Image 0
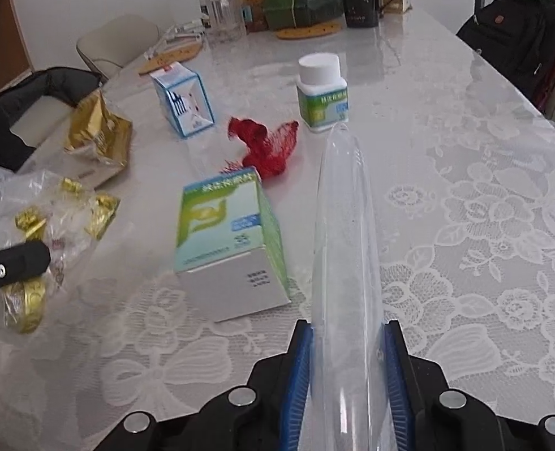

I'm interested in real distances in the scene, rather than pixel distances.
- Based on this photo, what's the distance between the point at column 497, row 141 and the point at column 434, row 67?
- 8.1 inches.
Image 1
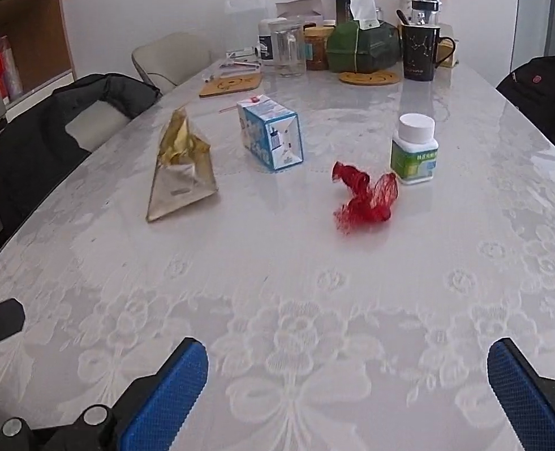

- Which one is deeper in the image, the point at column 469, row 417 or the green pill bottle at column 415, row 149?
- The green pill bottle at column 415, row 149.
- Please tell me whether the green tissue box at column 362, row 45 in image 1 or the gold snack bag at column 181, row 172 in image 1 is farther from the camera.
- The green tissue box.
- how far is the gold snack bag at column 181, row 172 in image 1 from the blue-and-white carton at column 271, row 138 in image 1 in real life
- 4.4 inches.
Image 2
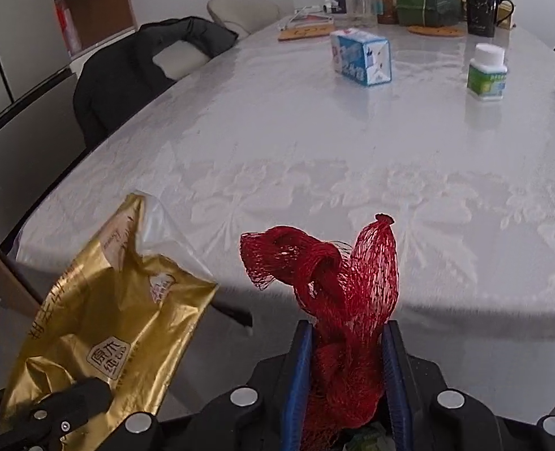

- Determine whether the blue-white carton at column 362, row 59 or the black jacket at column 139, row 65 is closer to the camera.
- The blue-white carton.
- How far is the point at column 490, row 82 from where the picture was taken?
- 13.3 inches.
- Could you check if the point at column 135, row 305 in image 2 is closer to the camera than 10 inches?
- Yes.
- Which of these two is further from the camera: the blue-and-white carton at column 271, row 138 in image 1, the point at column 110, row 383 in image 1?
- The blue-and-white carton at column 271, row 138 in image 1.
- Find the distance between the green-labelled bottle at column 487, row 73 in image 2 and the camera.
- 13.0 inches.
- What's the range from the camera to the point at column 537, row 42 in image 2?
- 23.3 inches.
